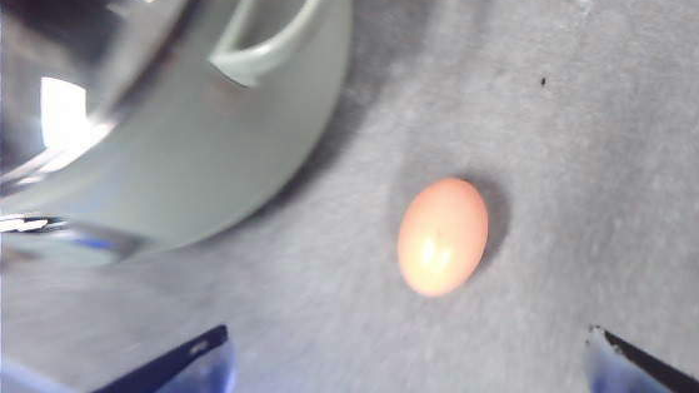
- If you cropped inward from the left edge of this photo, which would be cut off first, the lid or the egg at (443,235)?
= the lid
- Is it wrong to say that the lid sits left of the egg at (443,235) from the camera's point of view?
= no
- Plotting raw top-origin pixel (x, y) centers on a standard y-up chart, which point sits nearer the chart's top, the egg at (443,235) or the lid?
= the egg
